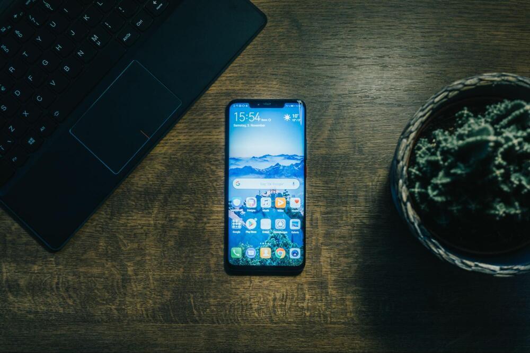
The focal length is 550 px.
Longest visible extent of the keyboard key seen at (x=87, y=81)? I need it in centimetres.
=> 8.9 cm
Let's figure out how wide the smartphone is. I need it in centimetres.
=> 7.1 cm
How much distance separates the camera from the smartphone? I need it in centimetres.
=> 50.3 cm
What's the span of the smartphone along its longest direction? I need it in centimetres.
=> 15.7 cm
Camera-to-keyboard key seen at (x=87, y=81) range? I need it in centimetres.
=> 49.4 cm
